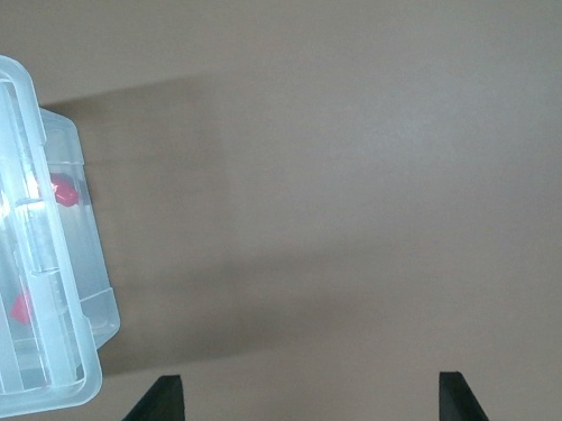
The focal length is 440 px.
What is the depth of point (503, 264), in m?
0.63
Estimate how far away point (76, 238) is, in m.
0.61
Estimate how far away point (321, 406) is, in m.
0.67
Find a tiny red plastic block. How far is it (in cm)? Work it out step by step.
Position in the image: (64, 192)
Opposite edges: (61, 175), (69, 205)
Apparent size = √((69 − 61)² + (205 − 175)²) = 31 px
True size ≈ 4.3 cm
Distance from the camera = focal length × true size ÷ apparent size = 440 × 4.3 ÷ 31 = 61.0 cm
